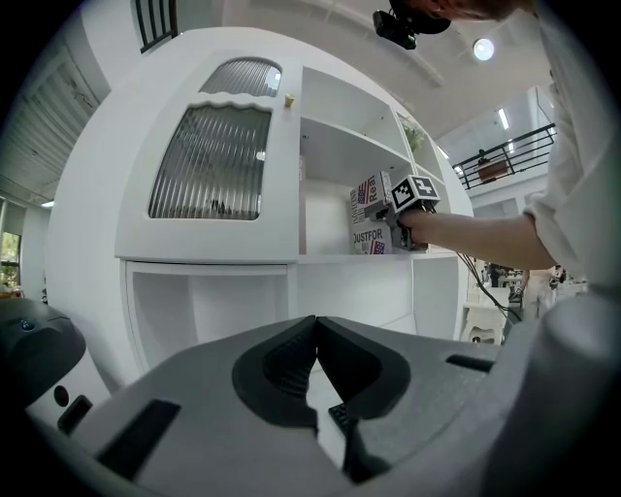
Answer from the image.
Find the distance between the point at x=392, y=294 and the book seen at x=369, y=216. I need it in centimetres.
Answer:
40.3 centimeters
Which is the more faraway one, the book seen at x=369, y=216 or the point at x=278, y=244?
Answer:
the book seen at x=369, y=216
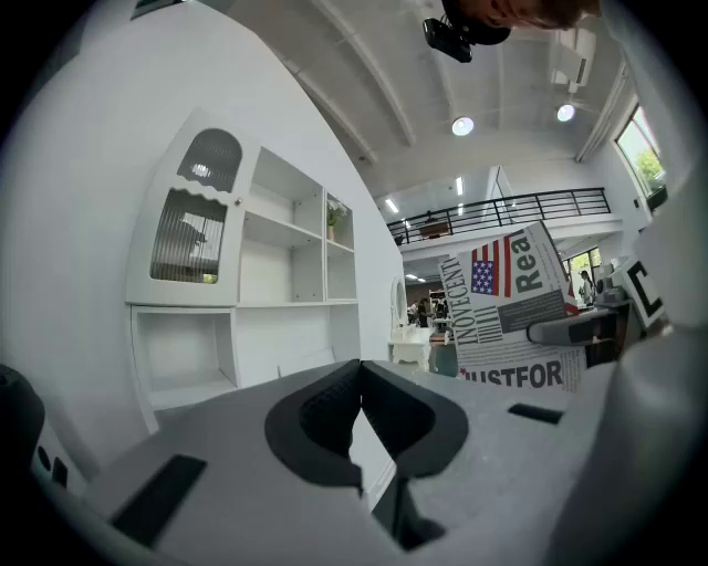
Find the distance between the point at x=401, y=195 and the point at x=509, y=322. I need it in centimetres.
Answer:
567.6 centimeters
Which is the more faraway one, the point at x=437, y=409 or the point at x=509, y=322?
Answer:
the point at x=509, y=322
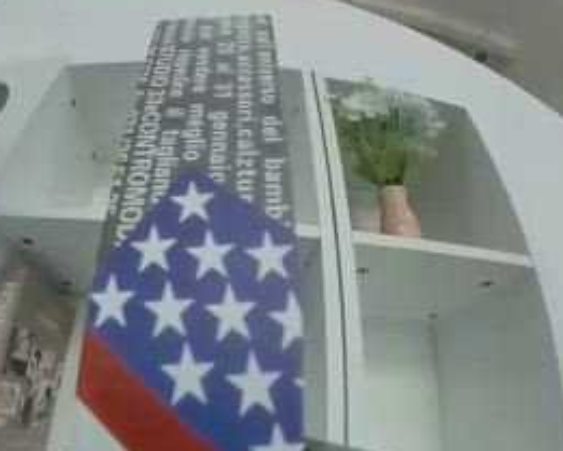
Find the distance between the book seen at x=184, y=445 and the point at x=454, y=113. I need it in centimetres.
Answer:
63.2 centimeters
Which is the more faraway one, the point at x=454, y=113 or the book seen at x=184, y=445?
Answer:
the point at x=454, y=113
